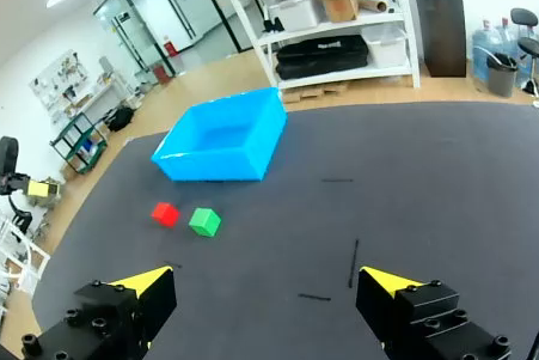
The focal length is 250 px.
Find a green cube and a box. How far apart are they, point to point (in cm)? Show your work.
Green cube: pixel (206, 221), depth ≈ 34.9 cm
Box: pixel (206, 170), depth ≈ 42.1 cm
Offset across the image ≈ 7.9 cm
Depth offset = 42.1 − 34.9 = 7.2 cm
Straight-line distance = √(offset across the image² + depth offset²) = √(7.9² + 7.2²) = 10.7 cm
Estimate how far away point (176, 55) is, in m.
3.728
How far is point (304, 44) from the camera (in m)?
1.817
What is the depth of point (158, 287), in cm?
9.2
